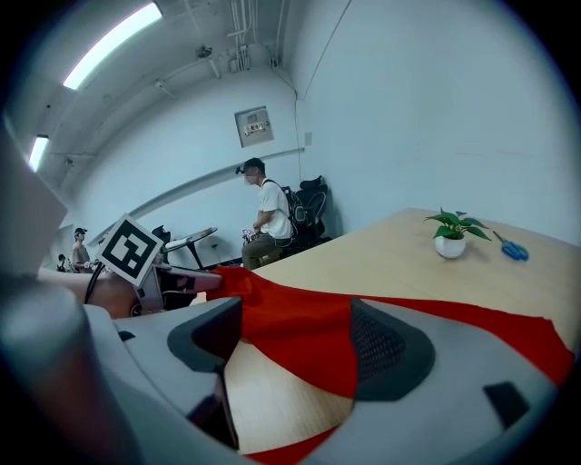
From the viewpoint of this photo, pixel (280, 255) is 1.9 m away.
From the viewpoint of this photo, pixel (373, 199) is 0.9 m away.
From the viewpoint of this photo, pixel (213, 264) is 2.1 m away.
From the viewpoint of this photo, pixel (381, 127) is 0.6 m away.
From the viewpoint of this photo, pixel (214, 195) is 1.8 m away.
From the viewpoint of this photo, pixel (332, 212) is 1.7 m away.
